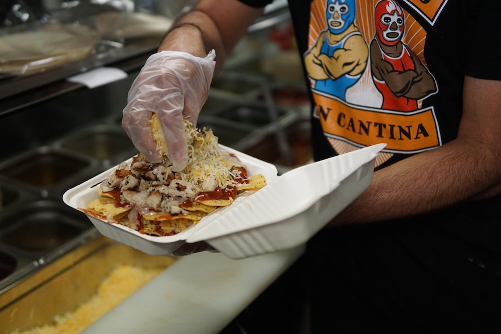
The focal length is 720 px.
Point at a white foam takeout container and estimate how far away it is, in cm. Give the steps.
Position in the image: (258, 208)
Edges: (102, 234), (369, 183)
Span in pixels = √((369 − 102)² + (234 − 183)²) = 272 px
Real span ≈ 31.1 cm
Depth = focal length × real span / span in pixels = 720 × 31.1 / 272 = 82.3 cm
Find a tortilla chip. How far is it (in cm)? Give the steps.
Position in the image: (174, 216)
Edges: (143, 217), (206, 214)
Span in pixels = √((206 − 143)² + (217 − 214)²) = 63 px
Real span ≈ 7.4 cm
Depth = focal length × real span / span in pixels = 720 × 7.4 / 63 = 84.6 cm
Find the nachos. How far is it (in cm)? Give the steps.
Position in the image: (171, 188)
Edges: (80, 209), (263, 176)
Span in pixels = √((263 − 80)² + (209 − 176)²) = 186 px
Real span ≈ 22.8 cm
Depth = focal length × real span / span in pixels = 720 × 22.8 / 186 = 88.3 cm
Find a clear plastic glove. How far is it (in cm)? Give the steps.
Position in the image: (168, 101)
Edges: (146, 158), (186, 53)
Span in pixels = √((186 − 146)² + (158 − 53)²) = 112 px
Real span ≈ 13.7 cm
Depth = focal length × real span / span in pixels = 720 × 13.7 / 112 = 88.1 cm
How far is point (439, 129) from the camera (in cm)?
99.1
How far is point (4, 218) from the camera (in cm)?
123.8
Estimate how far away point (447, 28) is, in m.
0.935
